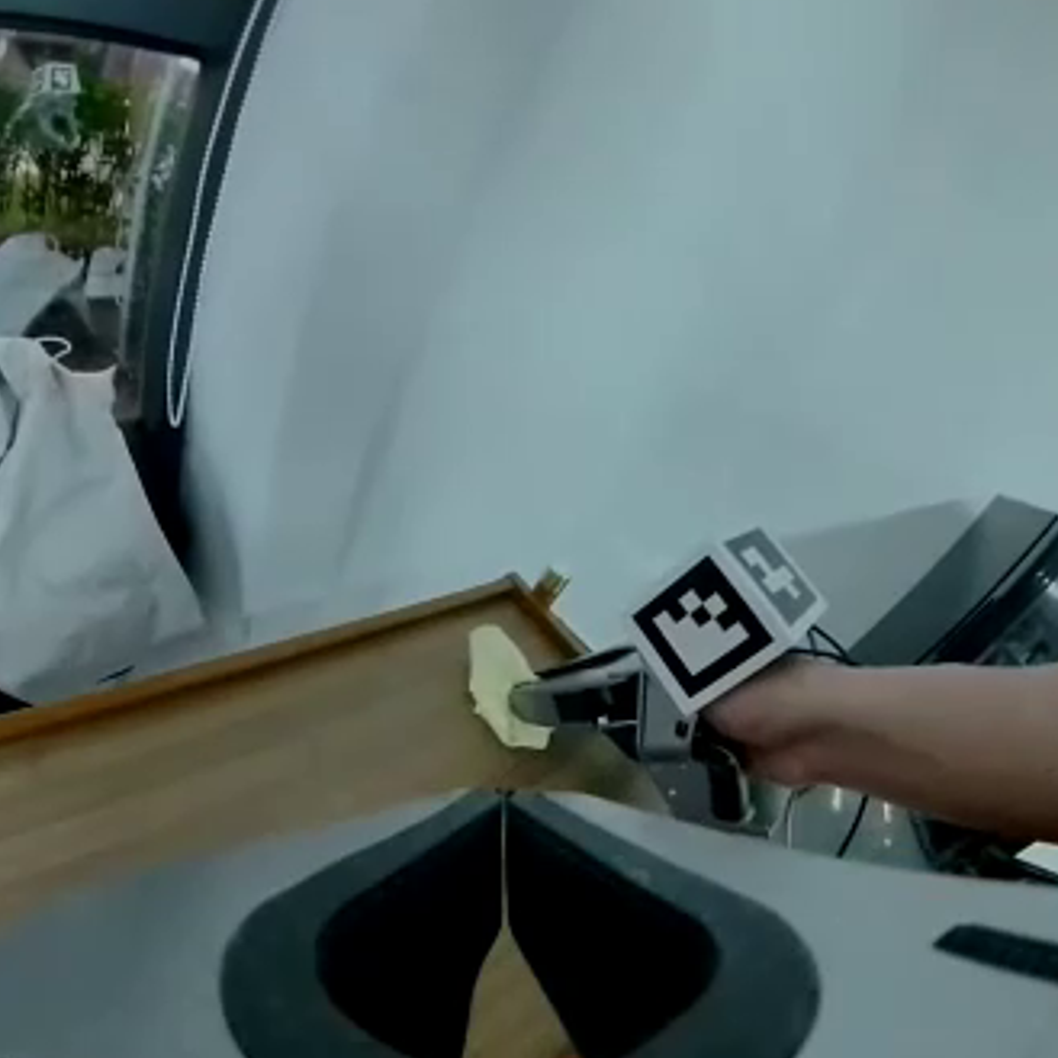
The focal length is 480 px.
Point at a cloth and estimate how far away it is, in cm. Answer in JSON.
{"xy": [503, 686], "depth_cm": 34.5}
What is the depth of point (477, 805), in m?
0.093
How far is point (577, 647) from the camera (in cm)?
40.1
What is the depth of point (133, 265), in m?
0.535
